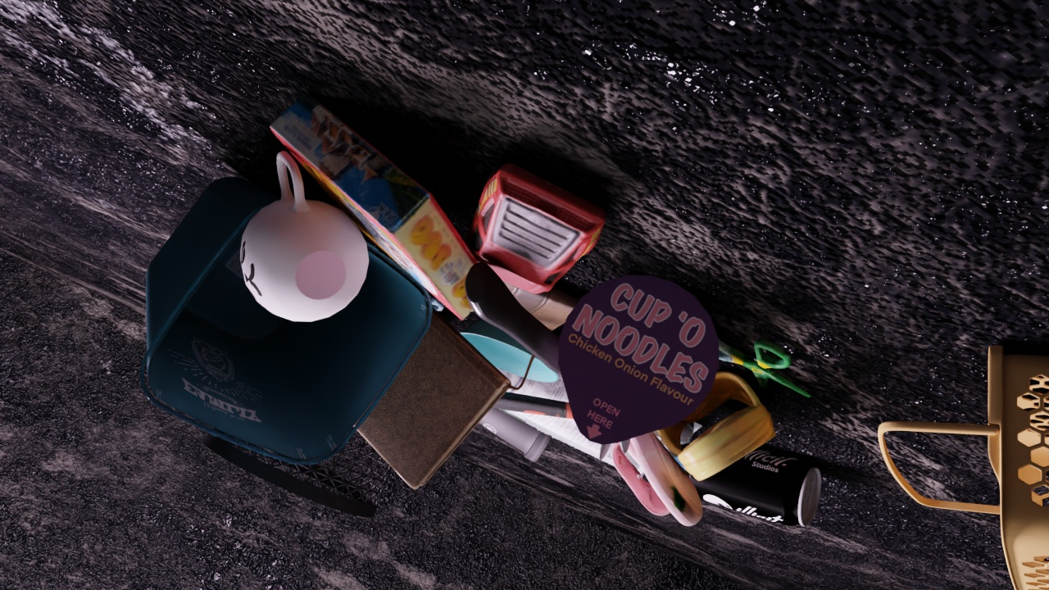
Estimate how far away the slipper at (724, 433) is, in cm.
70.3
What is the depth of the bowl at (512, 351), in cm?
82.7
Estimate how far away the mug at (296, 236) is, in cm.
54.7
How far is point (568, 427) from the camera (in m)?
0.935
